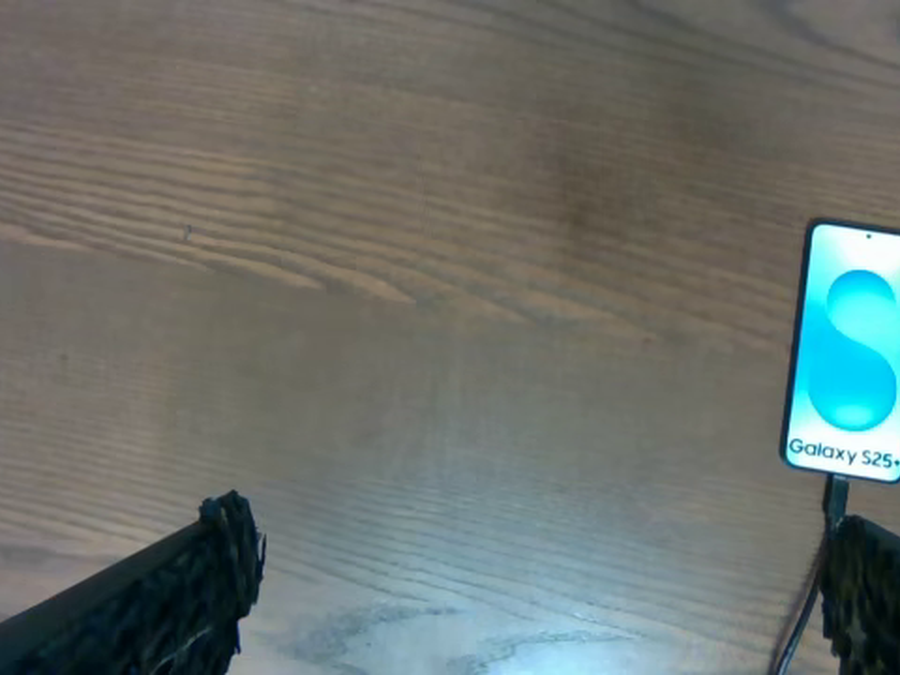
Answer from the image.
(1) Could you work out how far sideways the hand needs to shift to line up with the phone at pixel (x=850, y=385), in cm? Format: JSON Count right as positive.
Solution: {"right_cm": 19}
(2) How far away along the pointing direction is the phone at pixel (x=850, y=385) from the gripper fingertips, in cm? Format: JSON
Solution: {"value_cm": 25}
